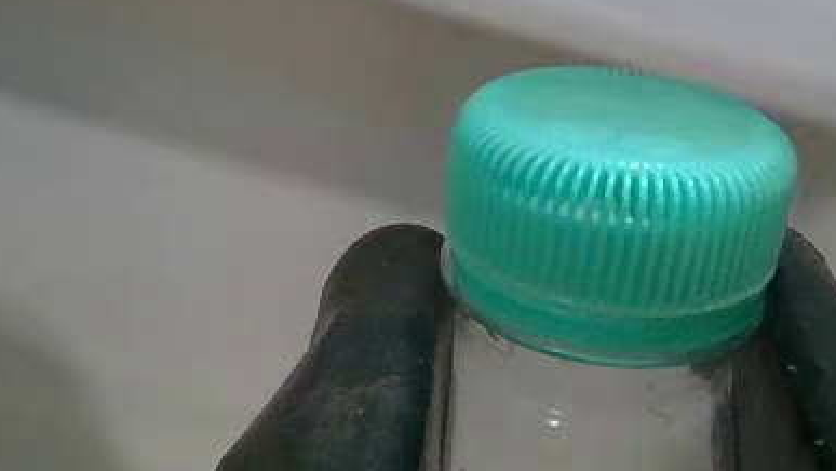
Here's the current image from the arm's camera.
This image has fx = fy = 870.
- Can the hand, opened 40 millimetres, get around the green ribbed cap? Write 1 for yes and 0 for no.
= 1
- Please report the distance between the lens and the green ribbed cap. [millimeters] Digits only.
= 67
